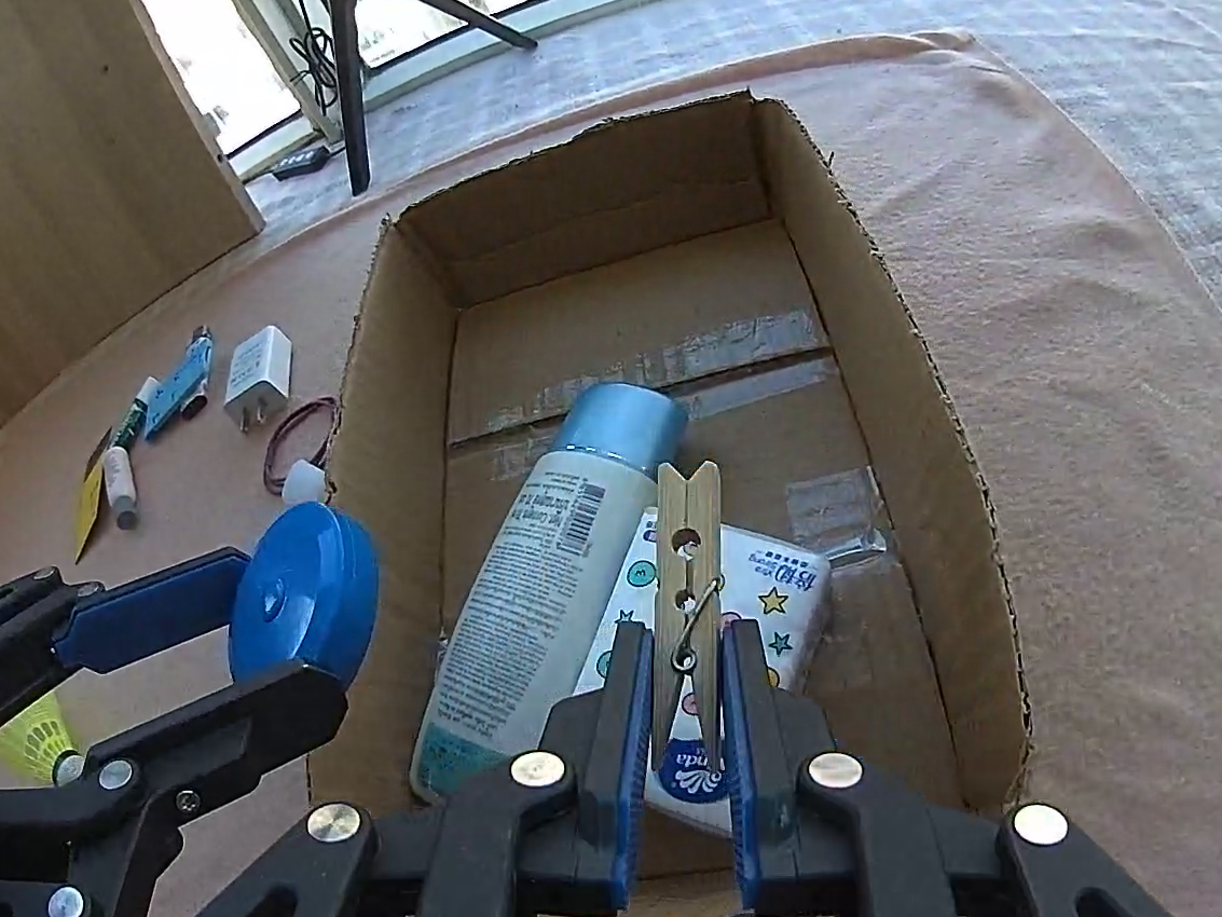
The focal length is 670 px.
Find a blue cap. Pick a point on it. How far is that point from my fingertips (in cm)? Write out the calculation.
Where the fingertips would meet: at (690, 653), depth ≈ 12.9 cm
Blue cap: at (625, 424), depth ≈ 20.8 cm
Ahead = object depth - fingertip depth = 20.8 - 12.9 = 7.9 cm
Right of the fingertips ≈ -2.0 cm
Down from the fingertips ≈ -5.1 cm
Straight-line distance = √(ahead² + right² + down²) = √(7.9² + (-2.0)² + (-5.1)²) = 9.6 cm
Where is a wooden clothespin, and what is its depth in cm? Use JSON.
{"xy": [690, 531], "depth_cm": 12.7}
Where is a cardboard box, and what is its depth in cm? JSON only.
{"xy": [690, 254], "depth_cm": 27.6}
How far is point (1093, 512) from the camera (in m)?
0.19
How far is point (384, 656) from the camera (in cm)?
18.5
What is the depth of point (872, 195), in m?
0.28
